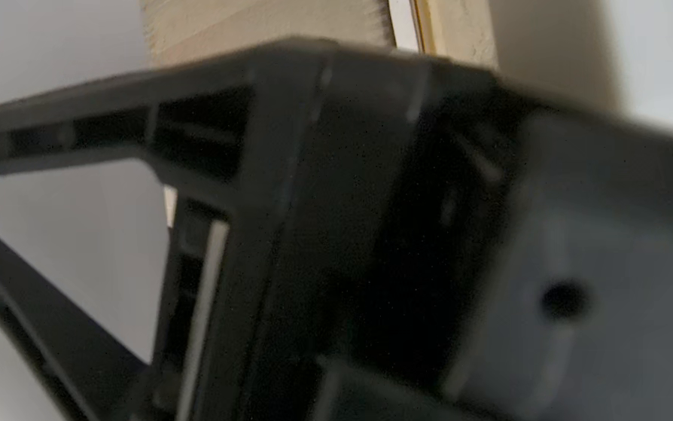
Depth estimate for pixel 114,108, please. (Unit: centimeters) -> 6.1 cm
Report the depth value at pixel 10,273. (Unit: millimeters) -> 79 mm
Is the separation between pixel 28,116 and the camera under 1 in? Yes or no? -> no
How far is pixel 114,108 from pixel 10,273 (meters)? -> 0.041 m
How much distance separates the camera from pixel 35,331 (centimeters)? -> 7.4 cm
